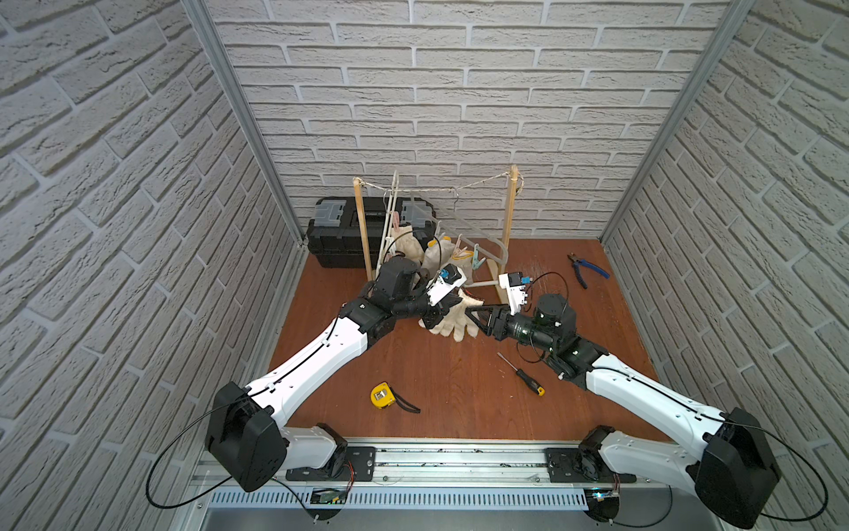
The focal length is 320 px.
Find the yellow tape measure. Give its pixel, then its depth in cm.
(382, 394), 83.3 cm
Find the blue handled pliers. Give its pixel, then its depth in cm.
(577, 263), 114.7 cm
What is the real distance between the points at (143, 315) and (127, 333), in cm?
4.1
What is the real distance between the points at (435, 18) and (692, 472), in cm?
98.0
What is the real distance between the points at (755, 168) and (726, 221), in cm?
12.1
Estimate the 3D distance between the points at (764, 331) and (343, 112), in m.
1.121
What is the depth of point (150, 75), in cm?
60.4
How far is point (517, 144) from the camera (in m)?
0.983
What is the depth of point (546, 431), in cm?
80.9
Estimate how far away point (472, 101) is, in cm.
87.9
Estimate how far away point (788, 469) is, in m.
0.614
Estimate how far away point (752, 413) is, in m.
0.684
